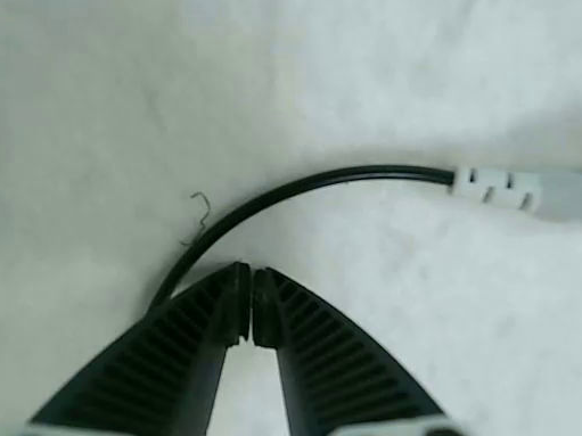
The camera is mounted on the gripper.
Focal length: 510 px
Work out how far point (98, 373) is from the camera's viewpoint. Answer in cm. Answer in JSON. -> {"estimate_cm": 8.7}
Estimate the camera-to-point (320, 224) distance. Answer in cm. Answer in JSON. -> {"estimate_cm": 12.1}
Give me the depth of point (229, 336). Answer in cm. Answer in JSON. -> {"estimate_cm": 11.4}
